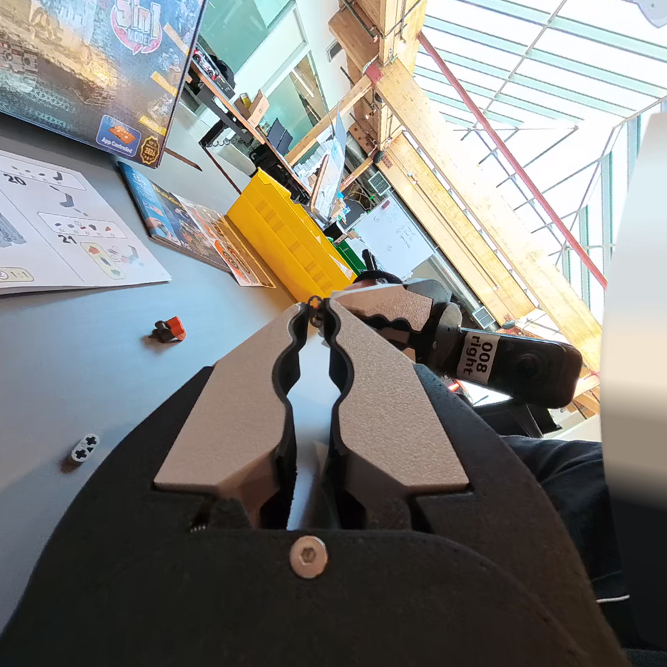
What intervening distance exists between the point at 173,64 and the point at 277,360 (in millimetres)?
401

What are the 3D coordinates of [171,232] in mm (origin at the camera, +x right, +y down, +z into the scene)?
(-181, -112, 351)

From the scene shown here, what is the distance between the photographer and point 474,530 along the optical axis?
0.191ft

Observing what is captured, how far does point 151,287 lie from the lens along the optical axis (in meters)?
0.267

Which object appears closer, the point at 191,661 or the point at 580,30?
the point at 191,661

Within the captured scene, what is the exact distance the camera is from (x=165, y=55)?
31.6 centimetres

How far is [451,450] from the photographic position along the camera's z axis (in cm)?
7.2

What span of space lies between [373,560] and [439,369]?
0.733 ft

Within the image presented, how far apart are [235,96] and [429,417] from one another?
3.433 m

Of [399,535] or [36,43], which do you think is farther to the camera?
[36,43]

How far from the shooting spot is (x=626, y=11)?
386.4 cm

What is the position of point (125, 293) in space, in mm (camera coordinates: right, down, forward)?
(-157, -30, 236)

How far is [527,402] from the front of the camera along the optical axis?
0.228m

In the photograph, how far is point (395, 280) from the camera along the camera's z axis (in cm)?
23.2

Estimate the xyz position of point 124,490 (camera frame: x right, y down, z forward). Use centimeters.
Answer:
(-4.1, 3.1, 6.2)

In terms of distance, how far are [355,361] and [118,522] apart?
0.218 feet

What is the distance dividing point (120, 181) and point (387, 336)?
1.094ft

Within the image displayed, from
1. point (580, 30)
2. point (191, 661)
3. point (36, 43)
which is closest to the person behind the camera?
point (191, 661)

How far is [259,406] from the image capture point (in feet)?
0.266

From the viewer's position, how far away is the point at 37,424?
0.137 metres

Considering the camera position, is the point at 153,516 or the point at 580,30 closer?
the point at 153,516

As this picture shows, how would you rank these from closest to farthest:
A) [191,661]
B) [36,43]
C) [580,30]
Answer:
[191,661]
[36,43]
[580,30]
